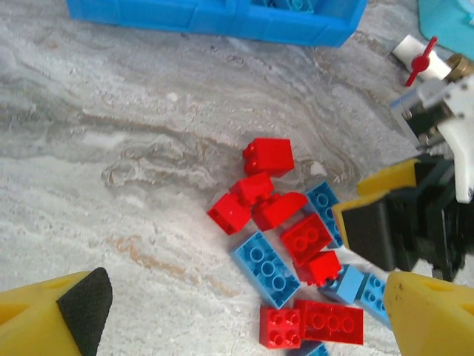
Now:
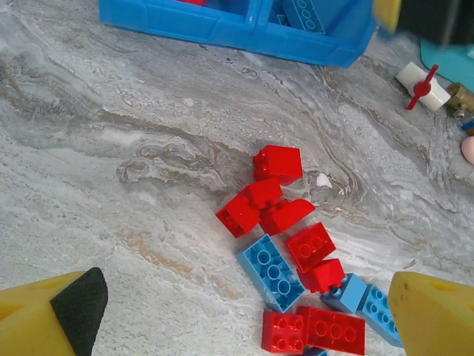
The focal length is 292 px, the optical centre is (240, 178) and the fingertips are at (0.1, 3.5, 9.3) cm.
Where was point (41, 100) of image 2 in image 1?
[17, 107]
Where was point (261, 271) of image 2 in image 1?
[255, 268]
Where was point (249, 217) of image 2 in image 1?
[239, 215]
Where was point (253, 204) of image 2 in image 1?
[244, 201]
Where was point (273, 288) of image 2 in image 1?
[268, 284]
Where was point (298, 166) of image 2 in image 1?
[288, 158]
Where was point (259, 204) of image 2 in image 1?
[250, 200]
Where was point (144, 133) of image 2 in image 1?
[128, 134]
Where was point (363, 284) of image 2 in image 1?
[360, 274]
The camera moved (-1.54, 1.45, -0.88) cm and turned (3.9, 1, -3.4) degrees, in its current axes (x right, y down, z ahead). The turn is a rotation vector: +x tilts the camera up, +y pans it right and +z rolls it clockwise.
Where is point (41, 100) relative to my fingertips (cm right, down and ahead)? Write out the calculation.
Same point in image 1: (17, 107)
Lens distortion: small
Without the rotation = (17, 107) rotated by (-3.9, -1, 3.4) degrees = (16, 114)
Shift in x = 16 - 41 = -25 px
Pixels from centre = 16 - 240 = -224 px
Depth = (focal length * move right - pixels from centre * move ahead) / shift = (292 * (-1.54) - (-224) * (-0.88)) / (-25) = (-449.68 - 197.12) / (-25) = -646.8 / (-25) = 25.9 cm
Right of the camera: about -17.9 cm
Down from the camera: about -7.0 cm
From the fingertips = (right, down, depth) - fingertips = (-17.9, -7.0, 25.9) - (0.1, 3.5, 9.3) = (-18.0, -10.5, 16.6) cm
Between the fingers? no
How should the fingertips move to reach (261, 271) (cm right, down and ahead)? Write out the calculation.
Same point in image 1: (255, 268)
Lens distortion: small
Without the rotation = (255, 268) rotated by (-3.9, -1, 3.4) degrees = (244, 291)
Shift in y = 291 - 271 = 20 px
Pixels from centre = 291 - 178 = 113 px
Depth = (focal length * move down - pixels from centre * move ahead) / shift = (292 * 1.45 - 113 * (-0.88)) / 20 = (423.4 - (-99.44)) / 20 = 522.84 / 20 = 26.1 cm
Right of the camera = (x - centre x) * depth / focal length = (261 - 240) * 26.1 / 292 = 1.9 cm
Down from the camera = (y - centre y) * depth / focal length = (271 - 178) * 26.1 / 292 = 8.3 cm
From the fingertips = (right, down, depth) - fingertips = (1.9, 8.3, 26.1) - (0.1, 3.5, 9.3) = (1.8, 4.8, 16.8) cm
Between the fingers? no
